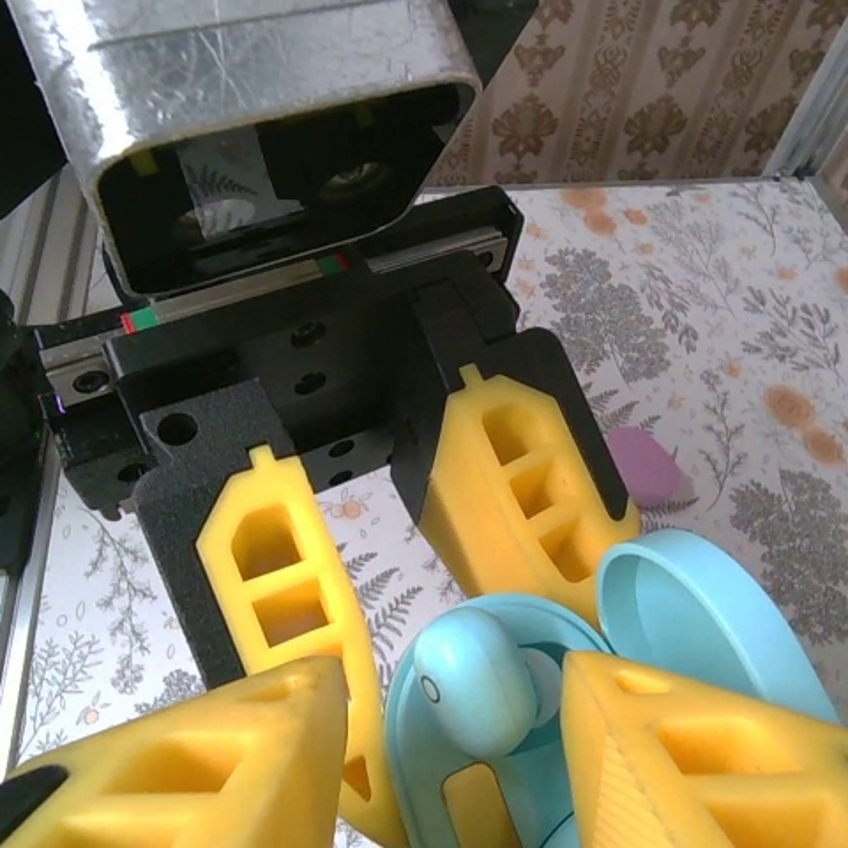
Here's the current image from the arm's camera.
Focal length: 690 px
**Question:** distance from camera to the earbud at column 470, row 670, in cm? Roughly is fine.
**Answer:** Looking through the camera, the earbud at column 470, row 670 is about 9 cm away.

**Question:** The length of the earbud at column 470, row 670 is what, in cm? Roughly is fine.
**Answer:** The estimate for the length of the earbud at column 470, row 670 is 2 cm.

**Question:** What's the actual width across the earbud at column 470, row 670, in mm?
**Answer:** For the earbud at column 470, row 670, the width is 13 mm.

